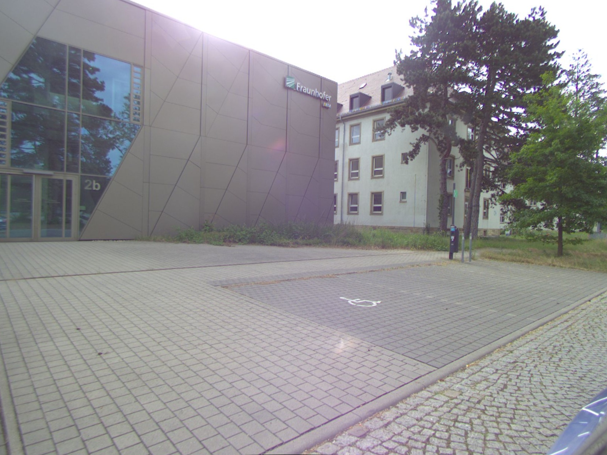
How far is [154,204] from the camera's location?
16703 mm

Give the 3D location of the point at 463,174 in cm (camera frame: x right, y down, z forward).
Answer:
(1555, -497, 3723)

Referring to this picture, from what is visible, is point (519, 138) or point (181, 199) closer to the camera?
point (181, 199)

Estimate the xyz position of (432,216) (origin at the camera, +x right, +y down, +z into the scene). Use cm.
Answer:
(1131, -96, 3341)

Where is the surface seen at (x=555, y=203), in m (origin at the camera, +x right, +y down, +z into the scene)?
(11.28, -1.03, 17.21)

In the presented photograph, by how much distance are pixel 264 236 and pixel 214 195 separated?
356cm

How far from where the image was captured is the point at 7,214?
1314 cm

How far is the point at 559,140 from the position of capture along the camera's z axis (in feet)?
51.2

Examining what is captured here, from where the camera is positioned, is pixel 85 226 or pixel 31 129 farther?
pixel 31 129

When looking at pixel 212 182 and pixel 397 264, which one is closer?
pixel 397 264

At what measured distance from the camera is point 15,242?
42.4 ft

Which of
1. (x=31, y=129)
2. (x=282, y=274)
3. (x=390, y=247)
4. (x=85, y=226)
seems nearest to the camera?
(x=282, y=274)

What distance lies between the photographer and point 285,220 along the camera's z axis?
2191 centimetres

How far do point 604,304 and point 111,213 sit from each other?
53.1 feet

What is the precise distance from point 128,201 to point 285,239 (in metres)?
6.99

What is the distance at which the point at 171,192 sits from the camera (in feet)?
56.5

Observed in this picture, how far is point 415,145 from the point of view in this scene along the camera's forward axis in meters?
31.9

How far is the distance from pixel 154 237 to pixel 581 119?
18.7 metres

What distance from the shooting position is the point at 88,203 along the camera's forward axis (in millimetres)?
14864

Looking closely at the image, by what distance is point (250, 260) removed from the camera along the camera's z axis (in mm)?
11893

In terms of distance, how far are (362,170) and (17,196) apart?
97.9 feet

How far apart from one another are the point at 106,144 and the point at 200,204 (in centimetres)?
2391

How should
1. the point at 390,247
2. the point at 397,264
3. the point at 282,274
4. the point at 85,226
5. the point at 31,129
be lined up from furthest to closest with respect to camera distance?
the point at 31,129
the point at 390,247
the point at 85,226
the point at 397,264
the point at 282,274
